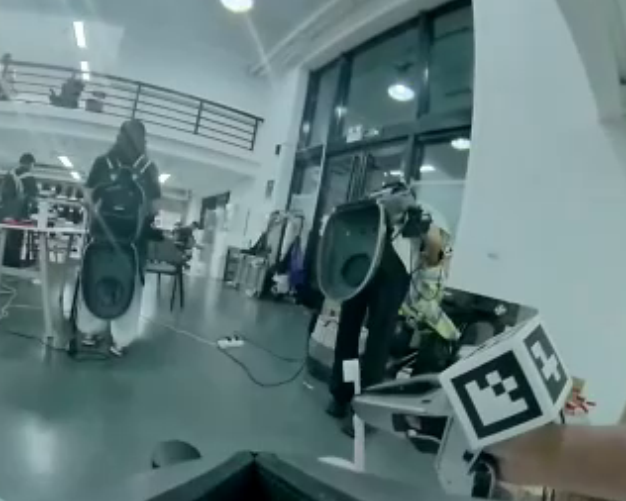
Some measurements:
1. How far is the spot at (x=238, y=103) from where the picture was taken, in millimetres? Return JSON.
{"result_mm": 5925}
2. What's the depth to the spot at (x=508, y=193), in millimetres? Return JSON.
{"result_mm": 2483}
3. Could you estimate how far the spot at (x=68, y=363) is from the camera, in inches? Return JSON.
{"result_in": 49}
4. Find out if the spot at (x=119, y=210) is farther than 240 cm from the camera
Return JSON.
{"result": false}
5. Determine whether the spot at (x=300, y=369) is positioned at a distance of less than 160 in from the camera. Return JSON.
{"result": true}
